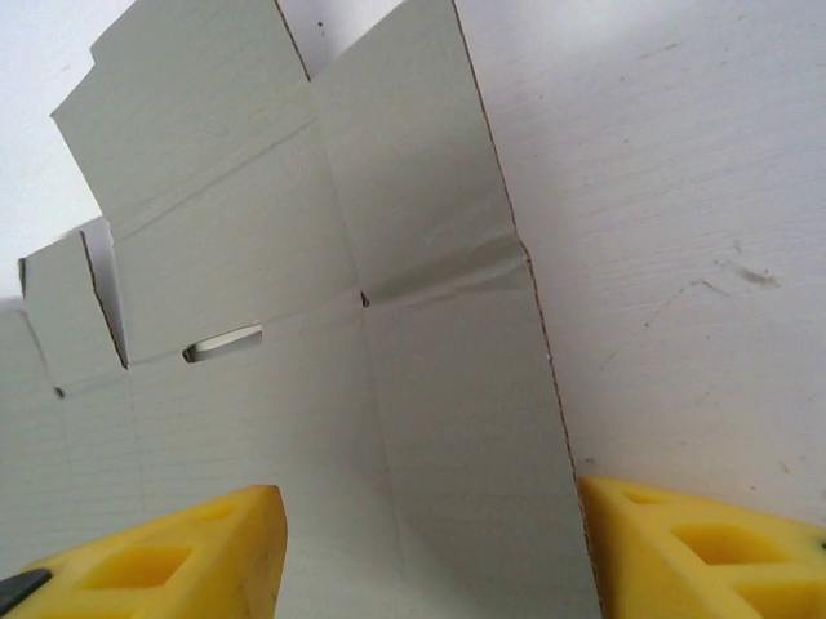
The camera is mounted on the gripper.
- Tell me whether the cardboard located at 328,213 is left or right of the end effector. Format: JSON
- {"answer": "left"}
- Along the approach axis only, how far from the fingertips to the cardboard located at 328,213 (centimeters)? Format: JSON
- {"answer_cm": 4.3}
